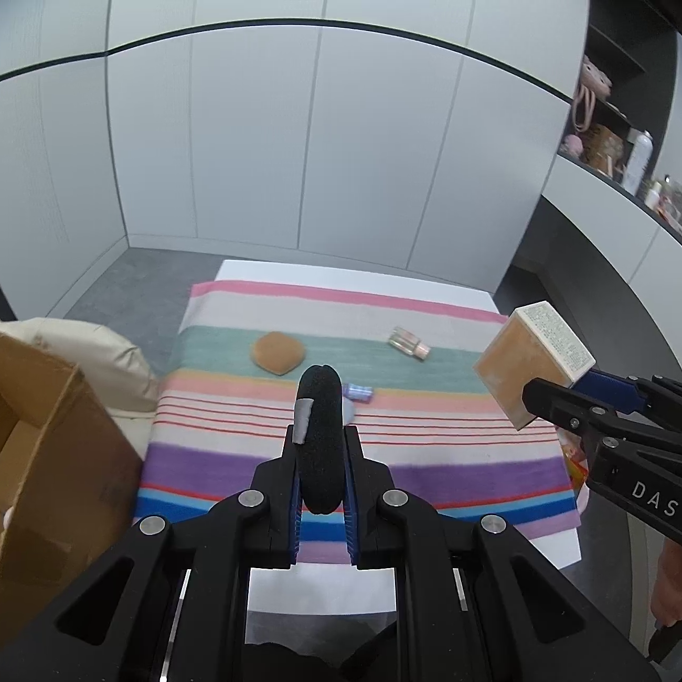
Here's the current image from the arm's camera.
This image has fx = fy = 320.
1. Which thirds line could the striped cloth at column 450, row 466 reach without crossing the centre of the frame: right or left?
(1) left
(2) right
2
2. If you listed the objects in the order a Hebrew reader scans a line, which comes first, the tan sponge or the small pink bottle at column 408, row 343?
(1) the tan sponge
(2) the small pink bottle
2
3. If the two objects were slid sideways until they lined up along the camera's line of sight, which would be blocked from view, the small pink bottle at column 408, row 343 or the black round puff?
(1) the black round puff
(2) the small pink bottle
2
